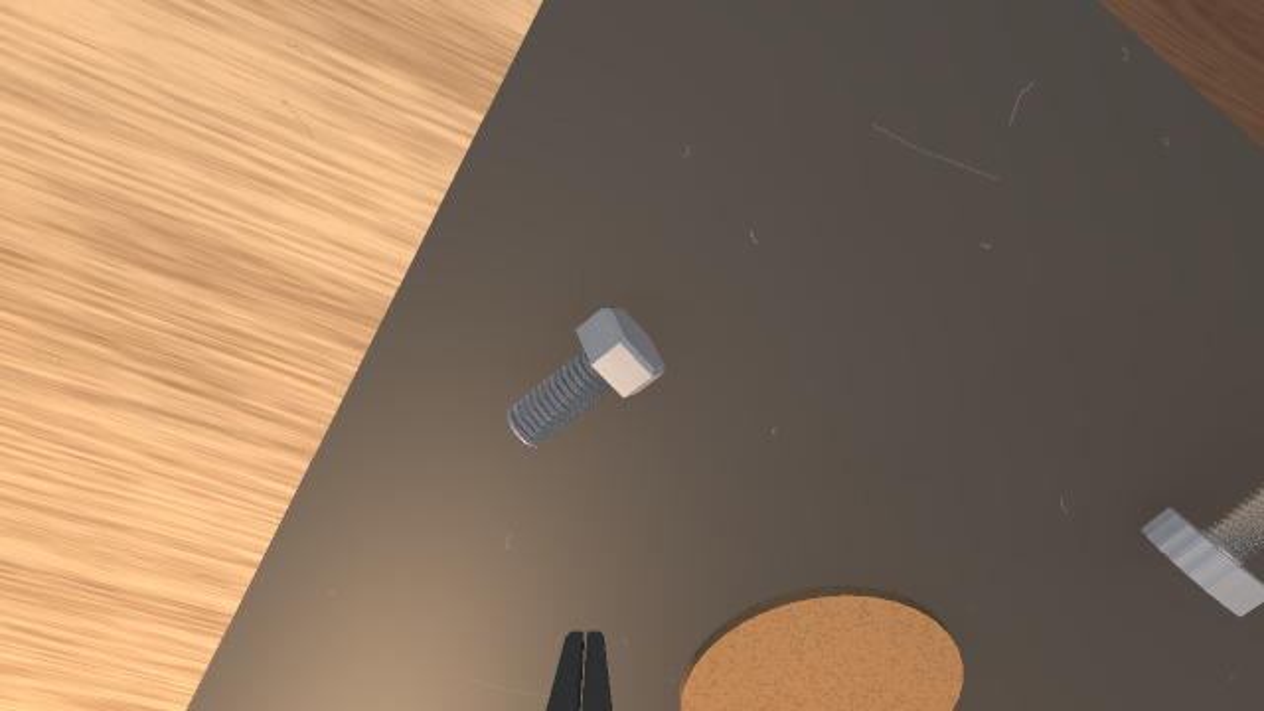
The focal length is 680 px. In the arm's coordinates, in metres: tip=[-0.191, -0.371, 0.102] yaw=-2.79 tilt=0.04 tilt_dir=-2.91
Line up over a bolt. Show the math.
Bolt: pixel (585, 382)
Where the gripper would land: (589, 478)
Offset right in the picture ≈ 0.001 m
Offset up in the picture ≈ 0.037 m
Picture right, in the arm's axes = (cos(yaw), sin(yaw)) = (cos(-2.79), sin(-2.79)) = (-0.939, -0.344)
Picture up, in the arm's axes = (-sin(yaw), cos(yaw)) = (0.344, -0.939)
Move = offset right × picture right + offset up × picture up = 0.001 × (-0.939, -0.344) + 0.037 × (0.344, -0.939) = (0.012, -0.035) m
New position = tip + move = (-0.191, -0.371) + (0.012, -0.035) = (-0.179, -0.406) m
Distance to move = √(0.012² + (-0.035)²) = 0.037 m
Lined up already (within 0.02 m)? 0.037 ≥ 0.02, so no
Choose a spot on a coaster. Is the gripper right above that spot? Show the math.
Coaster: pixel (826, 656)
Where the gripper would land: (589, 478)
Offset right in the picture ≈ 0.071 m
Offset up in the picture ≈ -0.068 m
Picture right, in the arm's axes = (cos(yaw), sin(yaw)) = (cos(-2.79), sin(-2.79)) = (-0.939, -0.344)
Picture up, in the arm's axes = (-sin(yaw), cos(yaw)) = (0.344, -0.939)
Move = offset right × picture right + offset up × picture up = 0.071 × (-0.939, -0.344) + (-0.068) × (0.344, -0.939) = (-0.090, 0.039) m
New position = tip + move = (-0.191, -0.371) + (-0.090, 0.039) = (-0.281, -0.332) m
Distance to move = √((-0.090)² + 0.039²) = 0.098 m
Lined up (within 0.02 m)? 0.098 ≥ 0.02, so no
